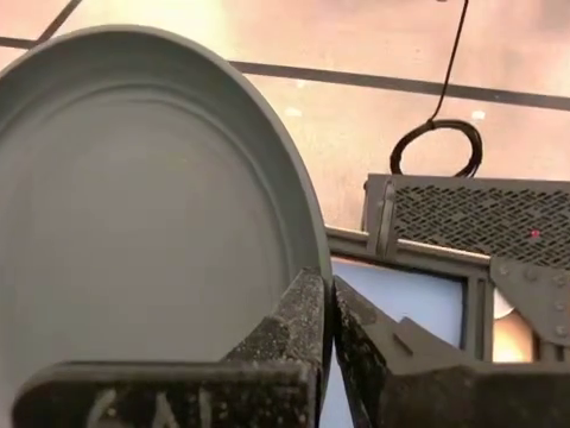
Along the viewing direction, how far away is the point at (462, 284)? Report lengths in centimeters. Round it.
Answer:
33
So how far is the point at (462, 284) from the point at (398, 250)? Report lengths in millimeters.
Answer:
62
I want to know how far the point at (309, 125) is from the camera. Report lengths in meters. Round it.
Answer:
1.53
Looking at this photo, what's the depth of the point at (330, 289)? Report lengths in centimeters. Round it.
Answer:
9
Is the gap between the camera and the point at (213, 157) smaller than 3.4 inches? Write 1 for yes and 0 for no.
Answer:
0
